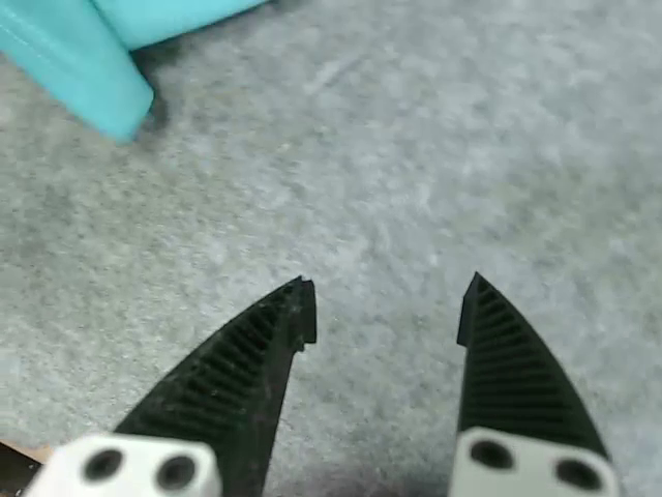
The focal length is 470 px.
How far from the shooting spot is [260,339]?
11.0 centimetres

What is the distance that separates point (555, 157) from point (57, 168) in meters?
0.189

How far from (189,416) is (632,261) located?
17.7 centimetres

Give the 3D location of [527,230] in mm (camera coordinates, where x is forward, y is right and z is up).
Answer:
(182, 78, 4)

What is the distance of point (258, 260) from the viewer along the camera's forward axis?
19.9 centimetres

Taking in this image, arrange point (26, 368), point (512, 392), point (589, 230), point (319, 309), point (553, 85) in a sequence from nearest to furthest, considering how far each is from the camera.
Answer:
point (512, 392)
point (553, 85)
point (589, 230)
point (319, 309)
point (26, 368)

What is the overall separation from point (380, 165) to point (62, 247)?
14.1cm

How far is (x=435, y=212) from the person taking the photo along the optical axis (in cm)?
18.2

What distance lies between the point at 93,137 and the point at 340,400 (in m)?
0.163

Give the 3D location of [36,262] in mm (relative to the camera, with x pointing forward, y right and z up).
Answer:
(209, -128, -9)

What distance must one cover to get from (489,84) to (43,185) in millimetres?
175

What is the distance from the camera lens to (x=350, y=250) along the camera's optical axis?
193mm

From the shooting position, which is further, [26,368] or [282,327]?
[26,368]

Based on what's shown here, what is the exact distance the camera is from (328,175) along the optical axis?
178 millimetres

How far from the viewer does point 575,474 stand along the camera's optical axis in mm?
71

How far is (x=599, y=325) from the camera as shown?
0.201 m

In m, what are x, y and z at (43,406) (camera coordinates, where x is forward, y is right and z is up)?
(0.256, -0.153, -0.090)

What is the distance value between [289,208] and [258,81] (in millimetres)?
49

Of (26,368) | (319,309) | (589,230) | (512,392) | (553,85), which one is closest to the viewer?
(512,392)

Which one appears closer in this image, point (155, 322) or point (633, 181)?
point (633, 181)

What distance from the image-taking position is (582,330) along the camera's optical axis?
0.664 feet

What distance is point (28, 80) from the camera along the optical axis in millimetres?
170
